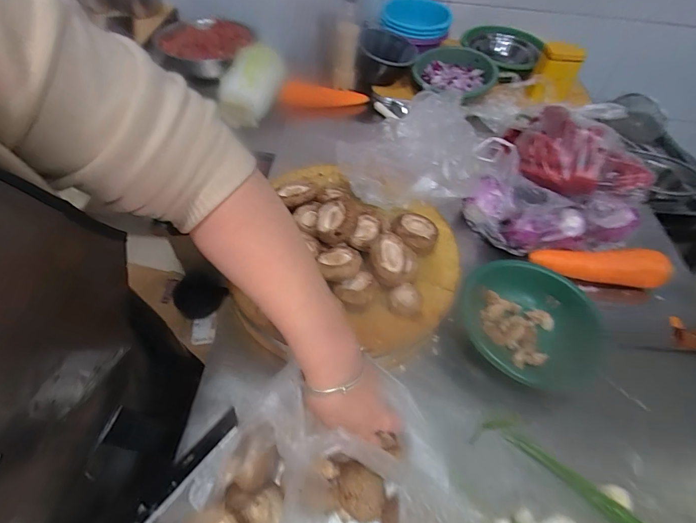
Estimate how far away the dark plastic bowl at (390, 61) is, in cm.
99.3
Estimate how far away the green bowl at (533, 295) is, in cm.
56.0
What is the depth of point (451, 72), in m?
0.915
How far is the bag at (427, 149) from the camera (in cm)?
64.6
